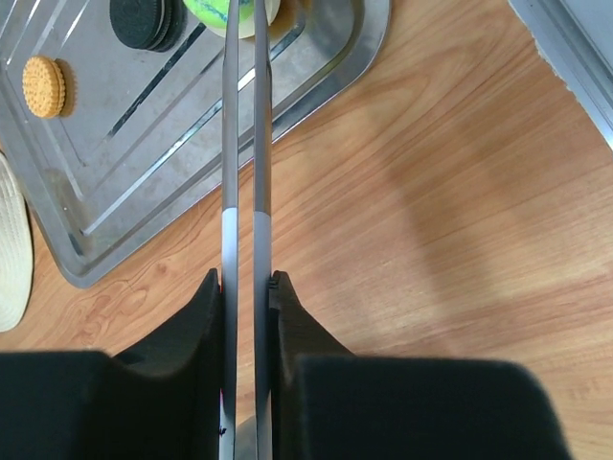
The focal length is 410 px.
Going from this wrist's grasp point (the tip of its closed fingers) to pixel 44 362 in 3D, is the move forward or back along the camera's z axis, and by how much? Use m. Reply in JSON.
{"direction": "back", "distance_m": 0.116}

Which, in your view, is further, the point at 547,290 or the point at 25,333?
the point at 25,333

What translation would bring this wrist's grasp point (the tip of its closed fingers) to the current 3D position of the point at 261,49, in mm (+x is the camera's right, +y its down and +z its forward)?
(4, -82, -6)

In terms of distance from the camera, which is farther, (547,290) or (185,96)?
(185,96)

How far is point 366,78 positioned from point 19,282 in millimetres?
420

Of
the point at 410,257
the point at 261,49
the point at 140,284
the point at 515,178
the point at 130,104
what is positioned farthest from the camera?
the point at 140,284

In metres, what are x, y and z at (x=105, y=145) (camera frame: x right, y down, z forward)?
(-0.155, -0.066, 0.305)

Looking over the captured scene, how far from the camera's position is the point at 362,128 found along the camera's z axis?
20.7cm

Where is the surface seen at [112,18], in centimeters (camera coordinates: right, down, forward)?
(-12.5, -13.7, 25.3)

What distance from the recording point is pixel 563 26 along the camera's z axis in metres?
0.17

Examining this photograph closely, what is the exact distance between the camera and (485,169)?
0.18m

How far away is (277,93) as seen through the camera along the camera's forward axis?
22.3cm

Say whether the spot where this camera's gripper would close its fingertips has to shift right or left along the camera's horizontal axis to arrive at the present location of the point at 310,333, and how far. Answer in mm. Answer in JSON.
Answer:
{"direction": "right", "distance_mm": 20}

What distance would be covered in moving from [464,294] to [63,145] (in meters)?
0.33

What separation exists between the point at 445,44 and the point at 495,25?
0.02 meters

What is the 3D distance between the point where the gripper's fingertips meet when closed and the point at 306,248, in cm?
9.2

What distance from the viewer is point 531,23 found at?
16.7 centimetres

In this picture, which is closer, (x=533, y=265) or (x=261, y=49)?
(x=261, y=49)

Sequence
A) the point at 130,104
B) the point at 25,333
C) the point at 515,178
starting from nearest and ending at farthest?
the point at 515,178 < the point at 130,104 < the point at 25,333

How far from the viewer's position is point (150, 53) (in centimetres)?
26.2

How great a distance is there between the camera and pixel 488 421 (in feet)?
0.11

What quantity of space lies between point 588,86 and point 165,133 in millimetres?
229

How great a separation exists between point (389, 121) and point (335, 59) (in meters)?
0.04

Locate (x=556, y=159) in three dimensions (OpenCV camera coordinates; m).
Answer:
(0.099, -0.028, 0.172)

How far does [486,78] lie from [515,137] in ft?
0.09

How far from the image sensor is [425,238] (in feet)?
0.67

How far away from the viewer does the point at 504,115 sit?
0.581ft
